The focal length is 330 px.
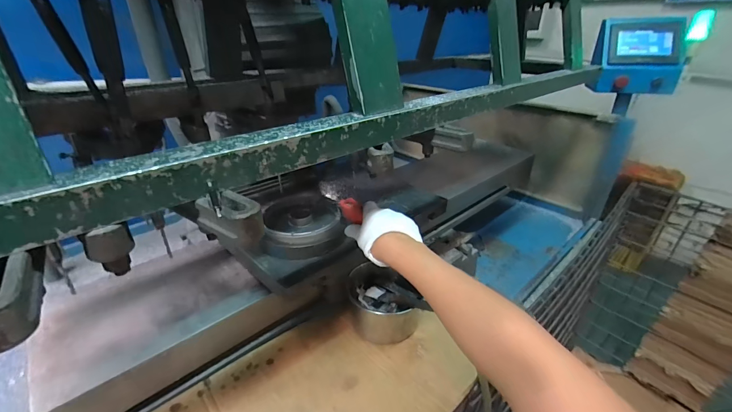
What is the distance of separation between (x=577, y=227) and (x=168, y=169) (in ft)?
4.335

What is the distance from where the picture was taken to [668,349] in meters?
1.212

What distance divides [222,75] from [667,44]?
1251mm

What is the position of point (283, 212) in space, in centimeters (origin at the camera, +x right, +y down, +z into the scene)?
(-15.6, 1.2, 62.8)

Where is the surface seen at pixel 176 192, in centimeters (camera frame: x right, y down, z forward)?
(-15.1, -1.1, 26.6)

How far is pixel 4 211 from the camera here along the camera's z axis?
202 mm

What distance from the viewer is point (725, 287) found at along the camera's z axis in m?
0.997

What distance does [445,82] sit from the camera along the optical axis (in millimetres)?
1276

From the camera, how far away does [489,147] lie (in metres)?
1.316

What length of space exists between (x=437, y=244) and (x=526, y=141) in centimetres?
68.0

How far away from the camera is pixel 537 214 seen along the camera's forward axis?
4.319 feet

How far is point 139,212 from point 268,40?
2.173 feet

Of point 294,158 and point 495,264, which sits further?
point 495,264

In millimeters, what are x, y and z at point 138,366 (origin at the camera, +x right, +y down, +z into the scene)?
(-313, 222, 459)

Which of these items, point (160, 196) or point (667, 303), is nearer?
point (160, 196)

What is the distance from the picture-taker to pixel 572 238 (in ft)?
3.617

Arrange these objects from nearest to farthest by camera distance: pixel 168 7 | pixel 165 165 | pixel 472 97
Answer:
pixel 165 165
pixel 168 7
pixel 472 97

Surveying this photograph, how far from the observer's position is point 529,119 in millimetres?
1276

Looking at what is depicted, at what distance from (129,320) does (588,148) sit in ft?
4.760

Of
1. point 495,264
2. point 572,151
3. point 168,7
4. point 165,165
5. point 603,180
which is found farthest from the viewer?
point 572,151

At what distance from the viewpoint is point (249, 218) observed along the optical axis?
10.29 inches

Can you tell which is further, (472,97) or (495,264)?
(495,264)

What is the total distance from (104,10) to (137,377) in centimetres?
45.3
